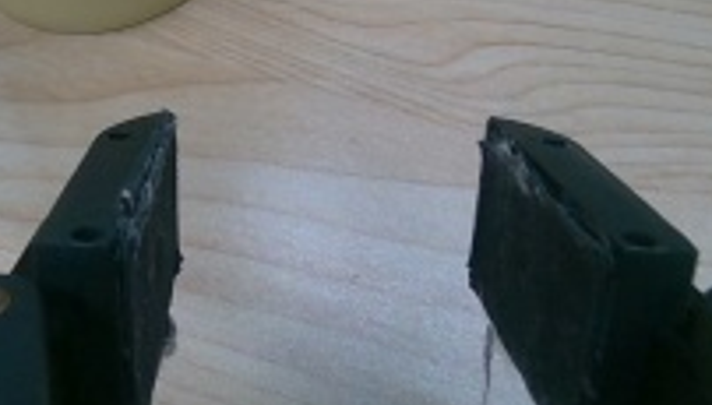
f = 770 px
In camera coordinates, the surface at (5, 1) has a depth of 18 cm.
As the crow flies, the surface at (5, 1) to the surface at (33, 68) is 2 cm.
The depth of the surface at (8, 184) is 16 cm.
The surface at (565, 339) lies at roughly 9 cm from the camera.
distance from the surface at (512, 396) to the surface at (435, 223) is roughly 4 cm
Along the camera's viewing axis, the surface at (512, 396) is 14 cm out.
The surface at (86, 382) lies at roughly 8 cm from the camera.
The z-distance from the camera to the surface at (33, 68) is 18 cm.
